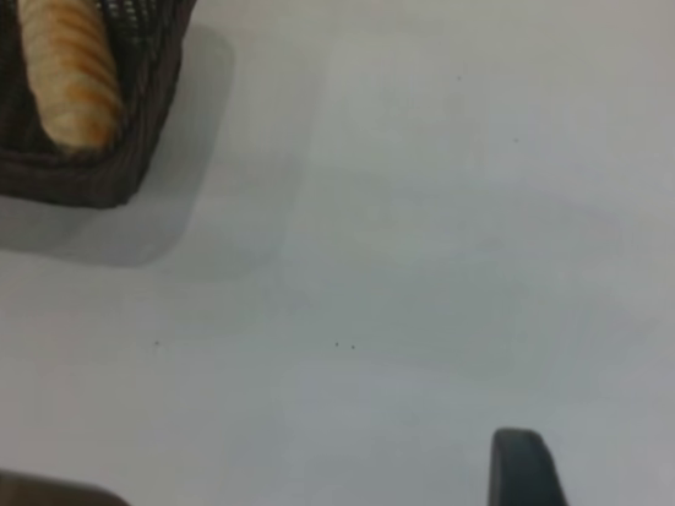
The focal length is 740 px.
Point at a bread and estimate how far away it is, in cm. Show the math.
Location: (70, 64)
Edges: (29, 78), (115, 63)
Apparent size = √((115 − 29)² + (78 − 63)²) = 87 px
Actual size ≈ 5.2 cm
Distance = focal length × actual size / apparent size = 740 × 5.2 / 87 = 44.2 cm
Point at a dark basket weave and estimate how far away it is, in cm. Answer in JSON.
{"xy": [21, 164], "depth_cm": 38.2}
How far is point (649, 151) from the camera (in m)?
0.52
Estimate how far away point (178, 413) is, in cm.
42.7
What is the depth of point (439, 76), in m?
0.54
